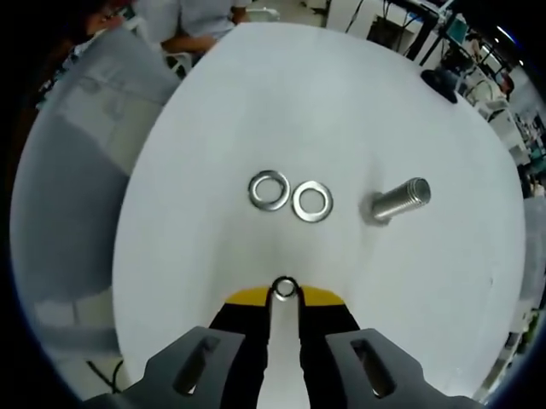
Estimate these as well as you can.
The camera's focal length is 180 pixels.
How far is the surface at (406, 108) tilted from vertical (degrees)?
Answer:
90°.
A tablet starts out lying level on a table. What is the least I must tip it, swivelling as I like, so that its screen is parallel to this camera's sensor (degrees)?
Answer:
14°.
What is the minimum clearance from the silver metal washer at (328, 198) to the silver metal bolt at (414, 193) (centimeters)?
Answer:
3.0cm.
